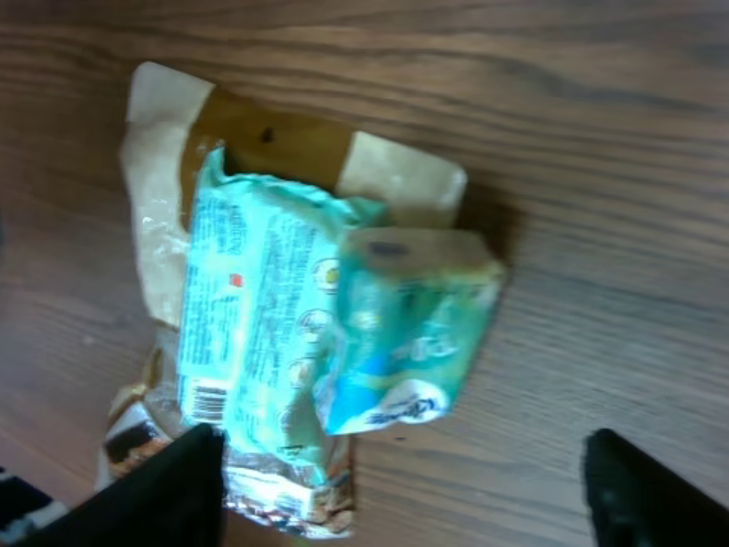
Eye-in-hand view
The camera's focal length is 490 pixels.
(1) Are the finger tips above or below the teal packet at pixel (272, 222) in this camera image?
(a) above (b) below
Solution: (b)
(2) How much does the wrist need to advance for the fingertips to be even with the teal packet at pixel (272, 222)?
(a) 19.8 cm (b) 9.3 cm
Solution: (b)
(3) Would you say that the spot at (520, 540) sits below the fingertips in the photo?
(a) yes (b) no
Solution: (a)
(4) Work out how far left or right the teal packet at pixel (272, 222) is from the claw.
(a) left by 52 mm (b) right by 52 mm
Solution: (a)
